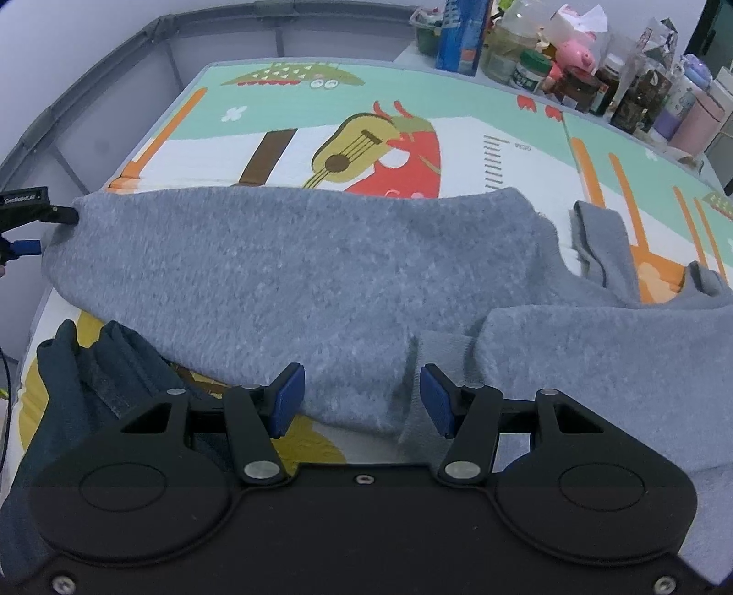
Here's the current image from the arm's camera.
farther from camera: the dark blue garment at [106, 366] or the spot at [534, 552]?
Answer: the dark blue garment at [106, 366]
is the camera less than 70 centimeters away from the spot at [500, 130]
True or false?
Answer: true
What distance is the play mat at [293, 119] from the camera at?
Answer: 36 centimeters
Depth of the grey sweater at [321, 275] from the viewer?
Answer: 25 centimeters
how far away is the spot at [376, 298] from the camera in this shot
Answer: 24 centimeters
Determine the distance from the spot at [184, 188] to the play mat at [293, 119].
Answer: 15 centimeters
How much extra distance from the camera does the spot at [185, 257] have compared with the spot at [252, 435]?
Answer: 19 centimeters
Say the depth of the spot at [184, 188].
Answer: 31 centimeters
